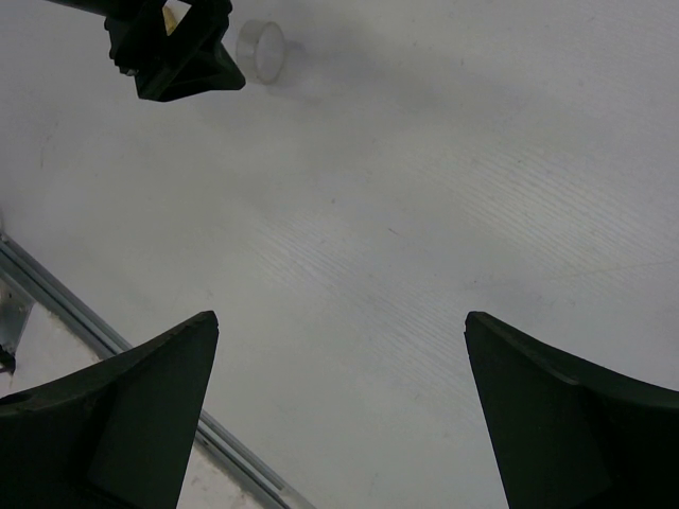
Question: What's the z-distance of the surface at (260, 214) from the camera? Use inches.
Answer: around 16.1 in

Question: What's the z-distance of the surface at (275, 460) from the camera? Use inches.
Answer: around 16.6 in

Question: What's the z-distance of the surface at (278, 489) from the camera? Use inches.
Answer: around 16.6 in

Question: What's the z-distance of the surface at (626, 356) from the camera? Use inches.
Answer: around 12.0 in

